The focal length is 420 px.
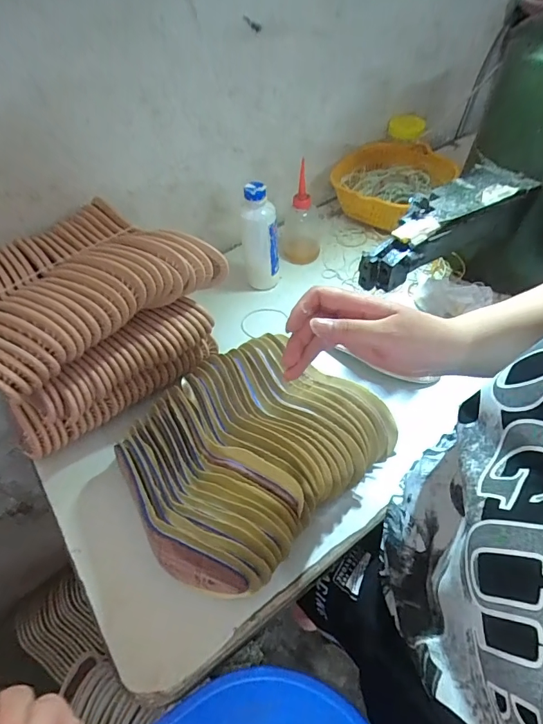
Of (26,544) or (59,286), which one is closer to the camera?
(59,286)

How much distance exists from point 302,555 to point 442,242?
40.9 centimetres

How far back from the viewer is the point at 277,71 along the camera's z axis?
0.601 m

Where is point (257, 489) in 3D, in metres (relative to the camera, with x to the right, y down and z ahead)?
(-0.014, 0.126, 0.415)

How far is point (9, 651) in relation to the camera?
3.370 feet

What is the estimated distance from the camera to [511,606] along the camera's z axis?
199mm

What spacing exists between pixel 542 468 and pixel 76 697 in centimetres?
91.4

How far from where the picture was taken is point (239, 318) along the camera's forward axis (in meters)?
0.694

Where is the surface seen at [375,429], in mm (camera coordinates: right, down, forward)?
(123, 80, 500)

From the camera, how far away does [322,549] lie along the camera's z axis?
1.528 ft

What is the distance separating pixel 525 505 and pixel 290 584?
0.292 metres

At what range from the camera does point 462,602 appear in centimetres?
23.8

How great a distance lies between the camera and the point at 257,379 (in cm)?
53.9

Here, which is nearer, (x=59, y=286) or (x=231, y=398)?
(x=59, y=286)

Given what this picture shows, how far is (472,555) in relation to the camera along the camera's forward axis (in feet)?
0.757

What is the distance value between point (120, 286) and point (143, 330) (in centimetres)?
7.6

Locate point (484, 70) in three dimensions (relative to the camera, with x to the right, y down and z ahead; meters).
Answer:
(0.384, -0.527, 0.761)

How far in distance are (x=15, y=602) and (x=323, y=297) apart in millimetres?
1104

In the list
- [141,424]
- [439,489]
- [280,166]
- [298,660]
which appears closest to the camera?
[439,489]

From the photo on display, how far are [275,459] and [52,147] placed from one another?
0.462 metres

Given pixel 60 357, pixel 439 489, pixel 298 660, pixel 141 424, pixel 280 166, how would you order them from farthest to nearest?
pixel 298 660 → pixel 280 166 → pixel 141 424 → pixel 60 357 → pixel 439 489

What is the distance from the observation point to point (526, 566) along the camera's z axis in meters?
0.201

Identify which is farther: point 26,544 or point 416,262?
point 26,544
